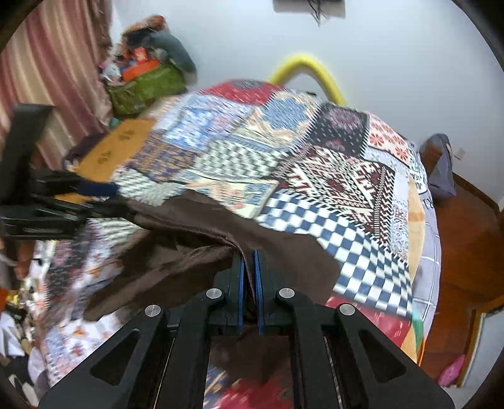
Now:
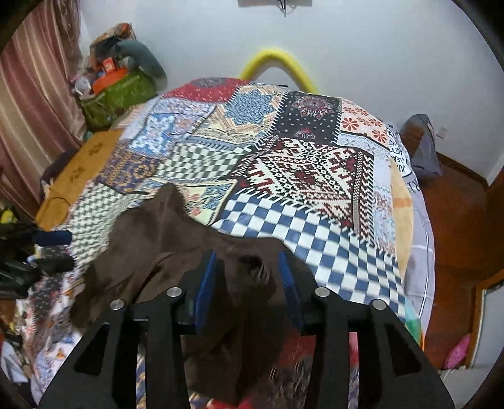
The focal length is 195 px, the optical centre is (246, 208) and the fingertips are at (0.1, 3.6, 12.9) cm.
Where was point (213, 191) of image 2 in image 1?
[255, 189]
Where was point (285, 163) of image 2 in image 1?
[318, 170]
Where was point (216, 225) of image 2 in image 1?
[258, 219]
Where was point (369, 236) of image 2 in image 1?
[386, 242]
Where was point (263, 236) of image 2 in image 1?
[300, 232]
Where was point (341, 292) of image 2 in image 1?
[362, 286]
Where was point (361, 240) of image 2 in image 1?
[380, 244]
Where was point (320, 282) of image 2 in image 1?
[345, 277]
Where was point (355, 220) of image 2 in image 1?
[376, 227]
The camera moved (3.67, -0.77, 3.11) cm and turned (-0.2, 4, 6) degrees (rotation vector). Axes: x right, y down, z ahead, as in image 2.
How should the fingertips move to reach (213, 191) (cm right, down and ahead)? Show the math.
Same point in image 1: (255, 189)
Lens distortion: small
Without the rotation = (255, 189) rotated by (0.2, -4, -6) degrees = (239, 188)
Parallax in x = 239 - 213 = 26 px
Pixels from centre = 239 - 246 = -7 px
Depth = (focal length * move right - pixels from centre * move ahead) / parallax = (195 * 3.67 - (-7) * 3.11) / 26 = (715.65 - (-21.77)) / 26 = 737.42 / 26 = 28.4 cm
Right of the camera = (x - centre x) * depth / focal length = (213 - 246) * 28.4 / 195 = -4.8 cm
Down from the camera = (y - centre y) * depth / focal length = (191 - 208) * 28.4 / 195 = -2.5 cm
From the fingertips = (right, down, depth) - fingertips = (-4.8, -2.5, 28.4) - (0.1, 3.6, 12.9) = (-4.9, -6.1, 15.5) cm
Would closing now pinch that exact spot? no
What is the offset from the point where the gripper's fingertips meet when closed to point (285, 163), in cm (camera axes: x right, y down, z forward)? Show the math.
Same point in image 1: (318, 170)
Lens distortion: too large to triangulate
Depth ~ 31.6 cm
Right of the camera ~ 6.5 cm
Down from the camera ~ -7.7 cm
From the fingertips = (right, down, depth) - fingertips = (6.5, -7.7, 31.6) - (0.1, 3.6, 12.9) = (6.4, -11.3, 18.7) cm
Would closing now pinch that exact spot? no
